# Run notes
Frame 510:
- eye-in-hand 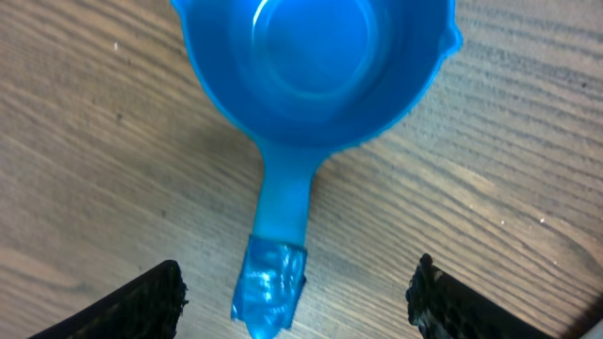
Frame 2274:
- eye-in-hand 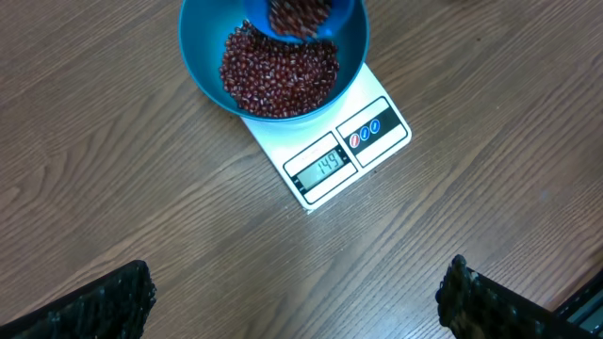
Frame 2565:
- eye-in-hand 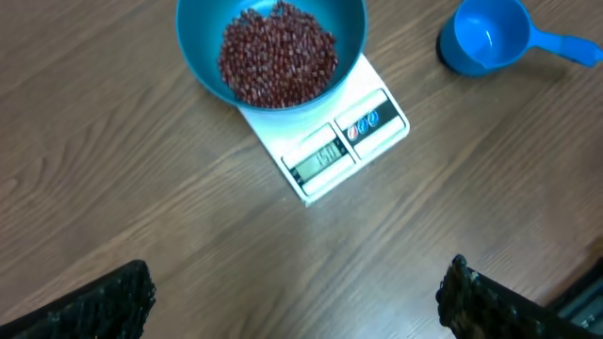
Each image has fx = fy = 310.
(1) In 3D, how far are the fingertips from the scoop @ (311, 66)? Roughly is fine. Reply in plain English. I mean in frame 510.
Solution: Close to 97 mm.
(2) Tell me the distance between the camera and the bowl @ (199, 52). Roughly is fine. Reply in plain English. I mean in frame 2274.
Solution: Somewhere near 293 mm.
